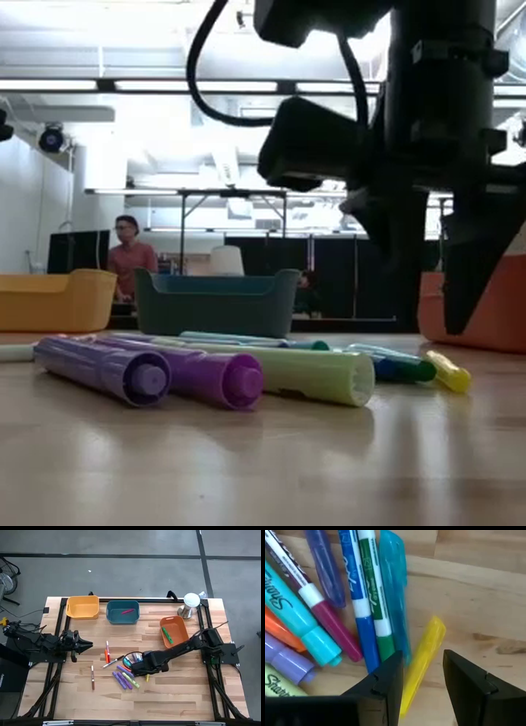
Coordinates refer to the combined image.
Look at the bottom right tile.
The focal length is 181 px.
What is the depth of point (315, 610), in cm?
11.8
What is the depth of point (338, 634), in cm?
12.4
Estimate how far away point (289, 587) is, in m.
0.120
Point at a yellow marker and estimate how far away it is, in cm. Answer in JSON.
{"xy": [425, 639], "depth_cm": 12.5}
